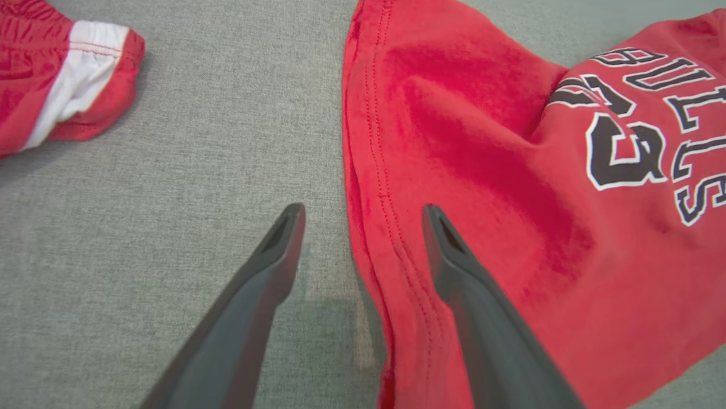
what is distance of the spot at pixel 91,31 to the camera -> roughly 13.3 cm
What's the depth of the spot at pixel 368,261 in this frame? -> roughly 14.4 cm
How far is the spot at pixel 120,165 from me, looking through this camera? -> roughly 13.9 cm
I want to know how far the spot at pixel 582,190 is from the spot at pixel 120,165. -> roughly 23.2 cm
